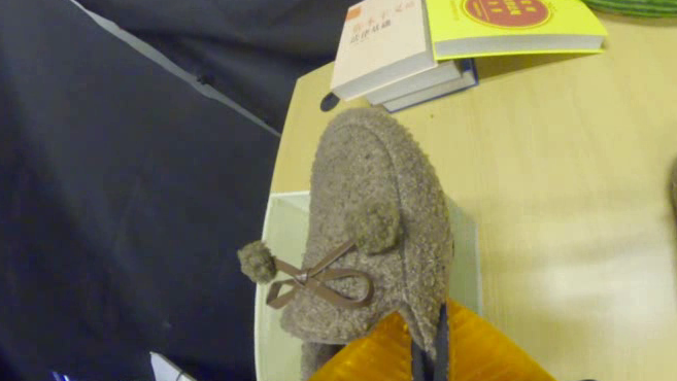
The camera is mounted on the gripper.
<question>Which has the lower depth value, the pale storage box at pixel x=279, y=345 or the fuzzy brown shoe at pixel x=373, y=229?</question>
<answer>The fuzzy brown shoe sits closer.</answer>
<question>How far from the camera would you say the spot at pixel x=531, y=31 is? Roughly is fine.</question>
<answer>Maybe 36 centimeters.</answer>
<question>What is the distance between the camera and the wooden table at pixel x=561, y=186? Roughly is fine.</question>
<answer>I'd estimate 34 centimeters.</answer>
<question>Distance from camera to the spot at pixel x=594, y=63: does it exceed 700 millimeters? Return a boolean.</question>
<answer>False</answer>
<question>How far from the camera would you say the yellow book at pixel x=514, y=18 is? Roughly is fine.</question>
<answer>It's about 38 centimeters away.</answer>
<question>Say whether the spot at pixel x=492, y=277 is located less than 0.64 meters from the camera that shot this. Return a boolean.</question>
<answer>True</answer>
